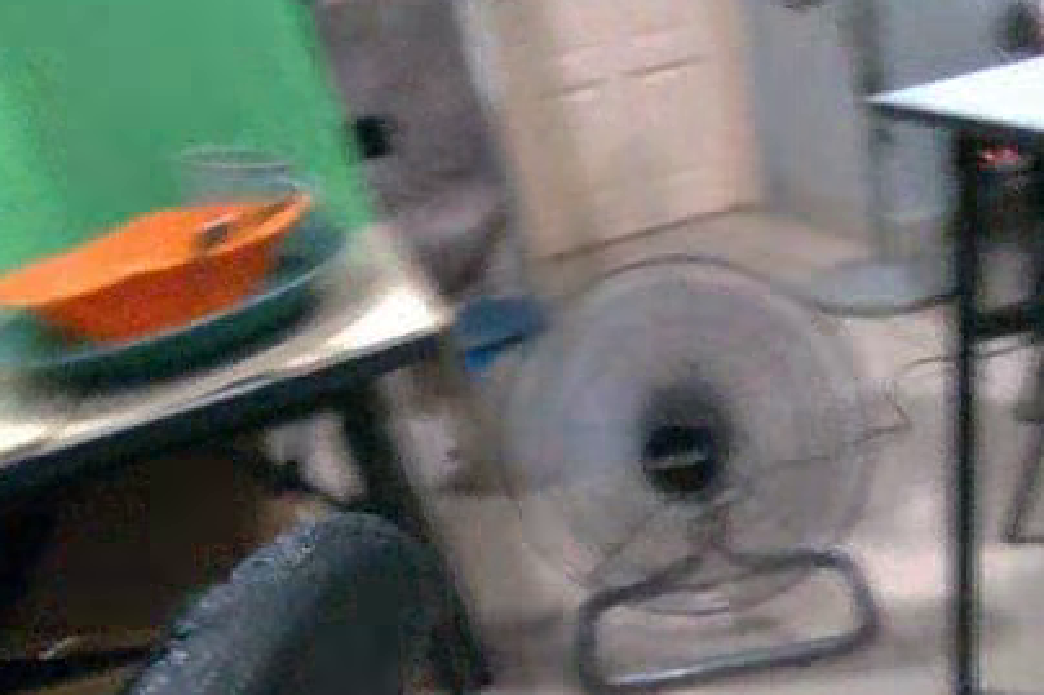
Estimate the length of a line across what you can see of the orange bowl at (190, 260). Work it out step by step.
Physical size ≈ 15.7 cm
Edge pixels: (35, 312), (292, 227)
Size in pixels = √((292 − 35)² + (312 − 227)²) = 271 px
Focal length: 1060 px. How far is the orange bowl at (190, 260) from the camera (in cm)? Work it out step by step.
Depth = focal length × physical size ÷ size in pixels = 1060 × 15.7 ÷ 271 = 61.4 cm
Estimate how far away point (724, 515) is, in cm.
126.3
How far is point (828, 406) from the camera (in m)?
1.234
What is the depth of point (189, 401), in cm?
56.8
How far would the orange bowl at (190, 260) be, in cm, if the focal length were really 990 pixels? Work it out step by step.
Depth = focal length × physical size ÷ size in pixels = 990 × 15.7 ÷ 271 = 57.4 cm
